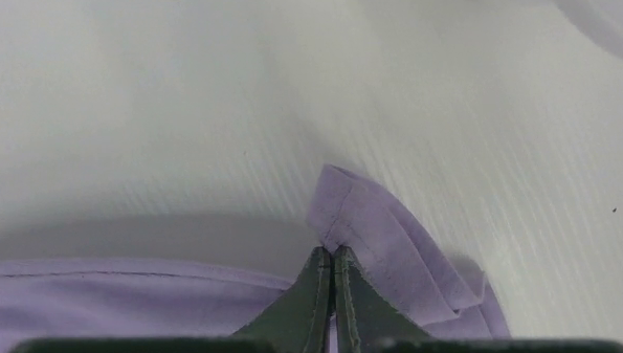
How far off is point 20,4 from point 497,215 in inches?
7.83

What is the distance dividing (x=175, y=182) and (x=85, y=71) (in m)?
0.052

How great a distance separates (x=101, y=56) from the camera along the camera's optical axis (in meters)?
0.175

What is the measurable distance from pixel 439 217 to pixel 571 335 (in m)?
0.082

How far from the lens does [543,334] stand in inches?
7.36

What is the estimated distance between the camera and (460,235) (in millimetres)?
183

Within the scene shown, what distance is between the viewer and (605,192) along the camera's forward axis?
183 mm

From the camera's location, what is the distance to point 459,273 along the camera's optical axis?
184 mm

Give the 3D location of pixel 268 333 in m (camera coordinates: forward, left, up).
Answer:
(0.077, 0.007, -0.027)

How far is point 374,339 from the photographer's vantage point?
7.3 centimetres

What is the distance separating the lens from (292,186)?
0.180m

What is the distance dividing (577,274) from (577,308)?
0.015 m

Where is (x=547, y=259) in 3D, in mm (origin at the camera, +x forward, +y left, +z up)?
(185, -101, -35)

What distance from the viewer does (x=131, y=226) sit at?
0.180m

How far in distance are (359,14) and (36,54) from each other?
121 mm

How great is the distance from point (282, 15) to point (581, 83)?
0.404ft

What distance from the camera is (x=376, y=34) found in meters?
0.177

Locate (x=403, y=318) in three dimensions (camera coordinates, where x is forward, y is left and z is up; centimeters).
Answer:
(8.5, -1.8, -2.8)
